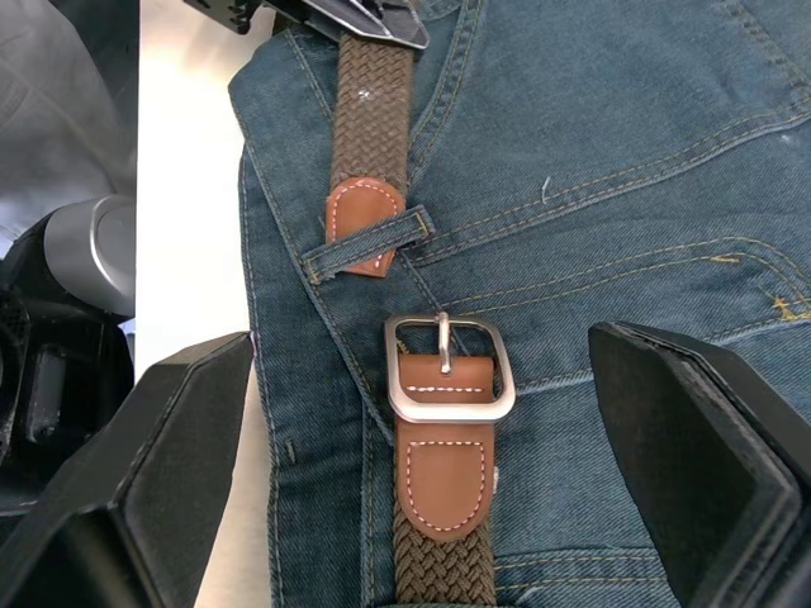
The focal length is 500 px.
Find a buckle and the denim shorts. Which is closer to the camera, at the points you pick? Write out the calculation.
Buckle: at (409, 411), depth ~ 14.0 cm
Denim shorts: at (610, 164), depth ~ 19.3 cm
Compare the depths: 14.0 < 19.3
Answer: buckle
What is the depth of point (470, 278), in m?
0.179
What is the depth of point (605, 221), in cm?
18.6
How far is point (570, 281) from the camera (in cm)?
17.8
